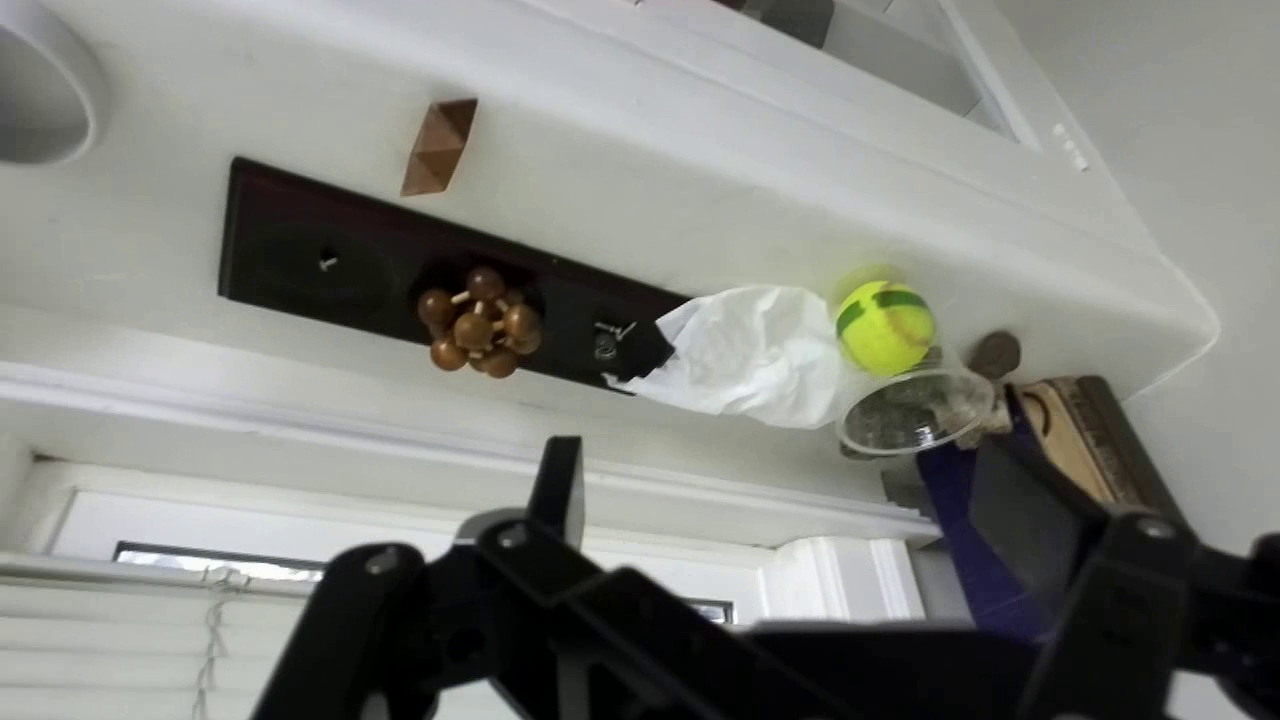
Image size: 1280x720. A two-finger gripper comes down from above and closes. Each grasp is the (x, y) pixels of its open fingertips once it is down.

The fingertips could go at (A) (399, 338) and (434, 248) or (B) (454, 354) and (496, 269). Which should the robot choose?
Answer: B

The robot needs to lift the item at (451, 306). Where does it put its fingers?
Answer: [[409, 310], [548, 332]]

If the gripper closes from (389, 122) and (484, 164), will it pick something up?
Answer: Yes

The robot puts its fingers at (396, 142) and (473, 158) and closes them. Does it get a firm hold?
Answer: Yes

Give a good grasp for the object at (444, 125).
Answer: [[395, 129], [476, 159]]

